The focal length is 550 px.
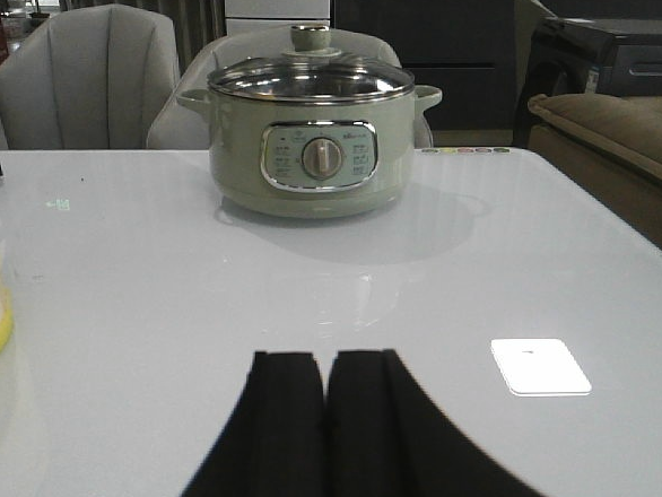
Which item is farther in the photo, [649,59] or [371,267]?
[649,59]

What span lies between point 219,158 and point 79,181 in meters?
0.242

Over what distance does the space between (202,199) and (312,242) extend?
0.604ft

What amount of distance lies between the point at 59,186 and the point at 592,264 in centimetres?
63.8

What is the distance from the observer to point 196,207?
665 millimetres

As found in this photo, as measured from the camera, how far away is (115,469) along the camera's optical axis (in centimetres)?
32.1

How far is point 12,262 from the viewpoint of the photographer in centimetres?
53.9

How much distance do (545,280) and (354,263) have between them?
0.178 meters

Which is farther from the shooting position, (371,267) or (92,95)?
(92,95)

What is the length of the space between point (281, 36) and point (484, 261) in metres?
0.664

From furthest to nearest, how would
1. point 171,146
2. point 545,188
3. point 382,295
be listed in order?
1. point 171,146
2. point 545,188
3. point 382,295

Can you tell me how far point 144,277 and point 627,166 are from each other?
116.6cm

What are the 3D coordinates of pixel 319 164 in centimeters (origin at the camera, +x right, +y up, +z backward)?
(-1.2, 8.5, -56.1)

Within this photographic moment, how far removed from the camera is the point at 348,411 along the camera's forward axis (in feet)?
0.334

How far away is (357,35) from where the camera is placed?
101.9 centimetres

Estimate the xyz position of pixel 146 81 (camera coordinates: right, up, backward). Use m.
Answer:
(-0.471, 0.424, -1.410)

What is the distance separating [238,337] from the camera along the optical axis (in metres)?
0.433

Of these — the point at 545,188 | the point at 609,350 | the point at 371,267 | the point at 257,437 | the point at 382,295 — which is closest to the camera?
the point at 257,437

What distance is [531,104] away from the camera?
1686 millimetres

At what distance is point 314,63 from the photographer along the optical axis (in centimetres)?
60.6

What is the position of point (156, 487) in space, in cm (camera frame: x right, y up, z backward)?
(-9.7, -13.3, -31.1)

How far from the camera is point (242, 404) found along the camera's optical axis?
0.102 m

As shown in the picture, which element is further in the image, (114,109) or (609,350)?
(114,109)
